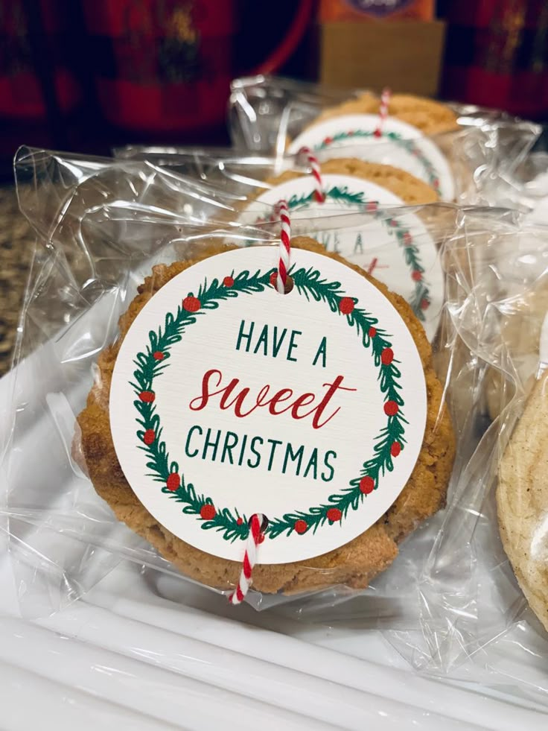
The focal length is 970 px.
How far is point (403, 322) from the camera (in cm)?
16.3
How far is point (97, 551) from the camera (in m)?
0.176
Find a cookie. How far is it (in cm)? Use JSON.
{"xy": [286, 574], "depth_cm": 16.0}
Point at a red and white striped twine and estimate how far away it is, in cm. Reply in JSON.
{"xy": [258, 516], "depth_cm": 15.9}
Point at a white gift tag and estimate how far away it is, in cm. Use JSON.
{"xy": [269, 405], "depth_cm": 16.0}
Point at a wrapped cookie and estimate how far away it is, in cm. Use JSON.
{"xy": [222, 399], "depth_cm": 16.1}
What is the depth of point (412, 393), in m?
0.161
